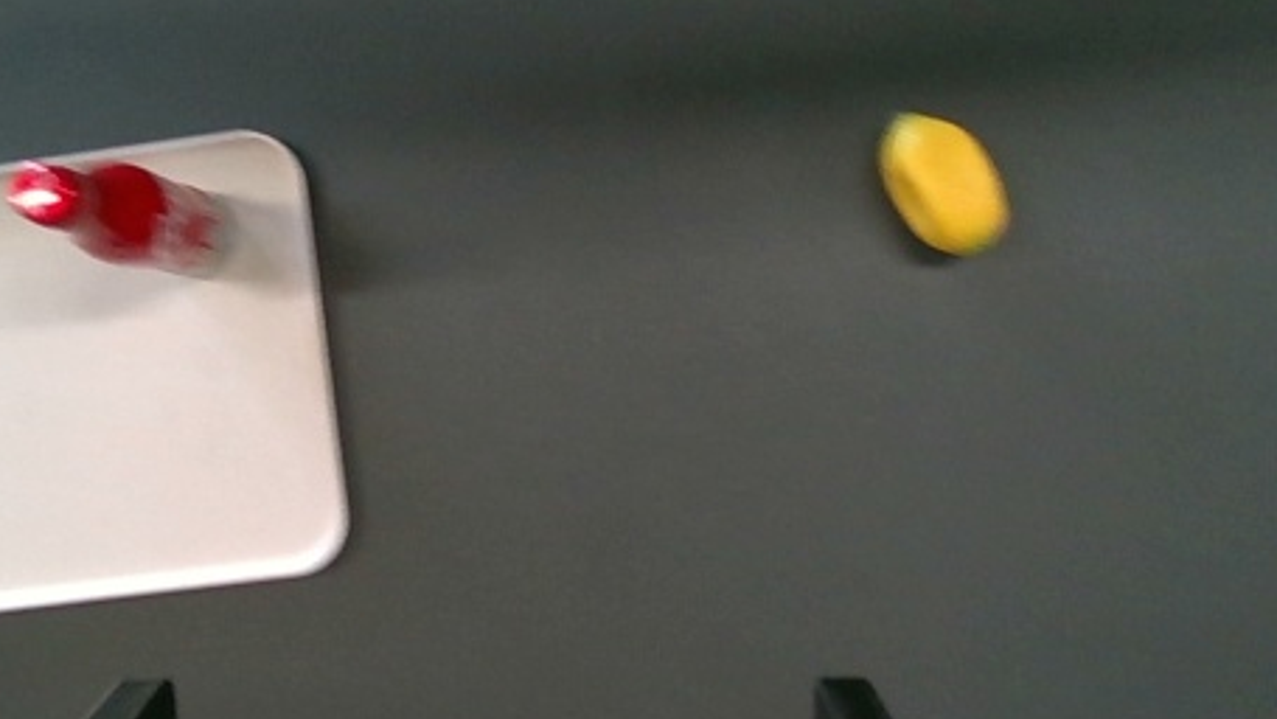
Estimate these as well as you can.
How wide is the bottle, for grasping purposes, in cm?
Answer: 5.1 centimetres
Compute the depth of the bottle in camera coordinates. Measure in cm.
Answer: 55.0 centimetres
